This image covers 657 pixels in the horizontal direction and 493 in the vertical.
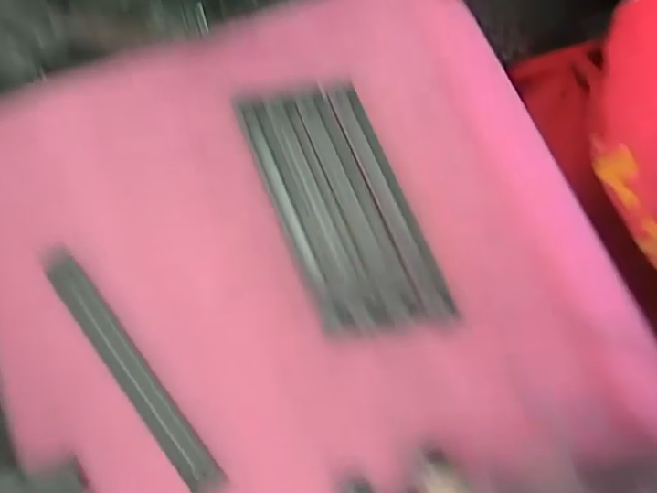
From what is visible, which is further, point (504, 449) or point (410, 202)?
point (410, 202)

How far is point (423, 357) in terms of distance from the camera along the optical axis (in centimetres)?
29.3

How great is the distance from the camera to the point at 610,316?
281 millimetres

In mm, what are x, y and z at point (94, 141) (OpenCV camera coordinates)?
(-133, -60, 302)

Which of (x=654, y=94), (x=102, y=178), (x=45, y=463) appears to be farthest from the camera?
(x=102, y=178)

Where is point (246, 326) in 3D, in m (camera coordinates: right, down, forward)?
(-0.046, 0.043, 0.308)

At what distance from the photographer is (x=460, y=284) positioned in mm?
303

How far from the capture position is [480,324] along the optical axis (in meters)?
0.294

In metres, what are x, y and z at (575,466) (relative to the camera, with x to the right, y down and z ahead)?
(0.101, 0.089, 0.240)

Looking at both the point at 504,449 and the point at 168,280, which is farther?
the point at 168,280

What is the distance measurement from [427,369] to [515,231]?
8.8cm

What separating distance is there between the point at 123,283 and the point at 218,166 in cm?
8.5

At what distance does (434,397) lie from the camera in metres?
0.282

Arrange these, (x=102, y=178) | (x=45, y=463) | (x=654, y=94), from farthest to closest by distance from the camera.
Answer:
(x=102, y=178)
(x=45, y=463)
(x=654, y=94)

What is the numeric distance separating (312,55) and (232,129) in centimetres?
6.5

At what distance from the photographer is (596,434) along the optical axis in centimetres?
25.0

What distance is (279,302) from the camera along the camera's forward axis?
0.314 metres

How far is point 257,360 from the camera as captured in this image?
0.989ft

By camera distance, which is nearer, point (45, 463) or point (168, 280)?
point (45, 463)

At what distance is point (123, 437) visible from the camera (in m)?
0.290

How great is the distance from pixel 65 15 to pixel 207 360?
21.4 cm

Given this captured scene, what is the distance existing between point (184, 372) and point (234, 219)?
0.293 feet

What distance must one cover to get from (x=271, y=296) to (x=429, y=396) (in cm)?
9.9
